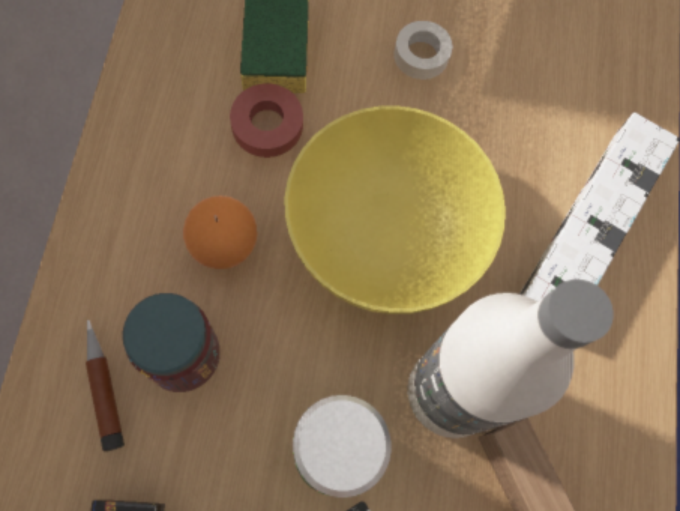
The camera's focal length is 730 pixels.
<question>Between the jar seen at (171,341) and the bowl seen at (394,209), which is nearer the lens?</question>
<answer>The jar</answer>
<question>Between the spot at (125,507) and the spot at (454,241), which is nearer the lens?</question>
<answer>The spot at (125,507)</answer>
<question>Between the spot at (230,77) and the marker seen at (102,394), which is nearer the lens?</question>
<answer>The marker seen at (102,394)</answer>
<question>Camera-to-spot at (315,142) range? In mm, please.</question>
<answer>About 621mm</answer>
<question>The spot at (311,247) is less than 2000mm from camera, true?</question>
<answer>Yes</answer>
